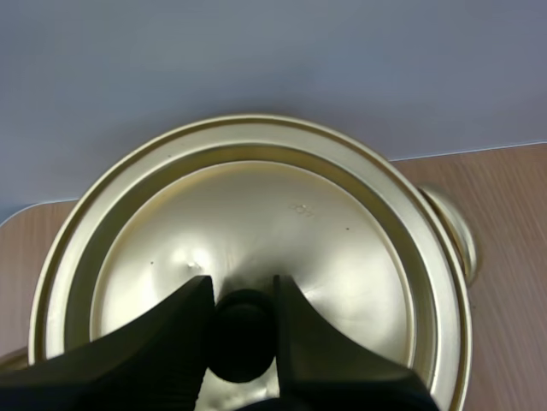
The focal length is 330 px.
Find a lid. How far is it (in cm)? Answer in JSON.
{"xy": [240, 200], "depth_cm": 15.2}
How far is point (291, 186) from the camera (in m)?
0.152
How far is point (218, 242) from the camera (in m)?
0.149
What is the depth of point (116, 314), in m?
0.145
